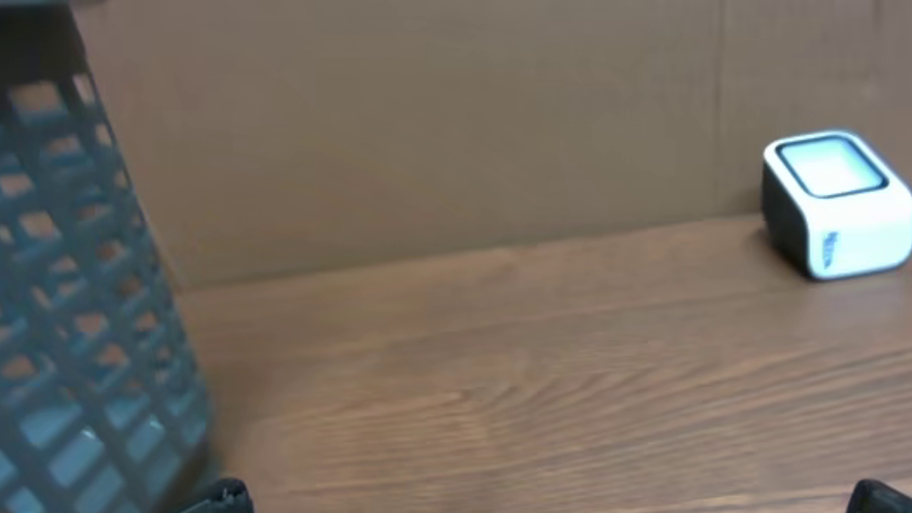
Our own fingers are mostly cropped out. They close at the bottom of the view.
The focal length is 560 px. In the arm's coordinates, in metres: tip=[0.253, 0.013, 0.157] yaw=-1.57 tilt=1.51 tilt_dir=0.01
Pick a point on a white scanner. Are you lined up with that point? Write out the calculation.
White scanner: at (838, 204)
Where the gripper would land if lowered straight down: below the image
Gap right in the image ~ 0.227 m
Gap up in the image ~ 0.370 m
Image right, in the arm's axes = (cos(yaw), sin(yaw)) = (cos(-1.57), sin(-1.57)) = (0.001, -1.000)
Image up, in the arm's axes = (-sin(yaw), cos(yaw)) = (1.000, 0.001)
Move = gap right * image right + gap up * image up = 0.227 * (0.001, -1.000) + 0.370 * (1.000, 0.001) = (0.370, -0.227) m
New position = tip + move = (0.253, 0.013) + (0.370, -0.227) = (0.623, -0.214) m
Length of the move = sqrt(0.370**2 + (-0.227)**2) = 0.434 m
Lined up (within 0.02 m)? 0.434 >= 0.02, so no
